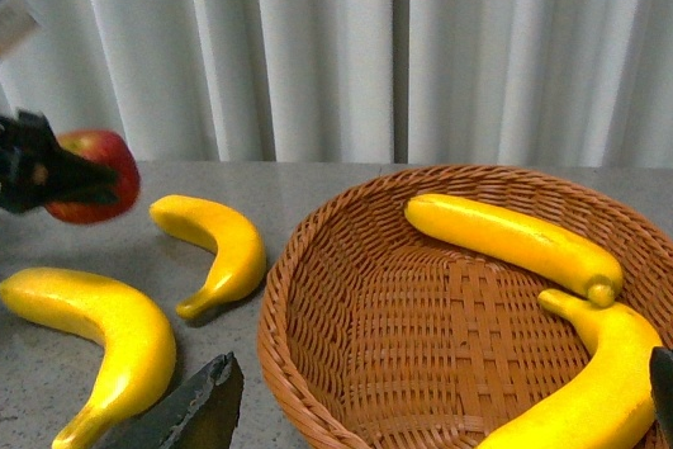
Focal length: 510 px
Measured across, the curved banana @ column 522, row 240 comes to 38 millimetres.
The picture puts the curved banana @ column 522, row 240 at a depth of 373 millimetres.
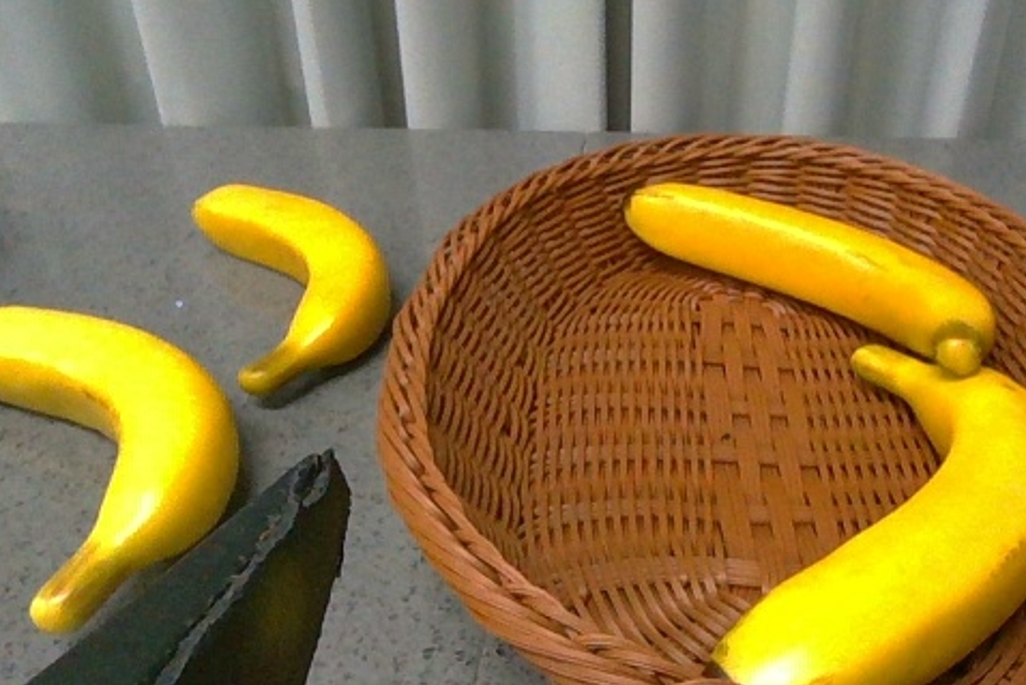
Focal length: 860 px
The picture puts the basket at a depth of 325 millimetres.
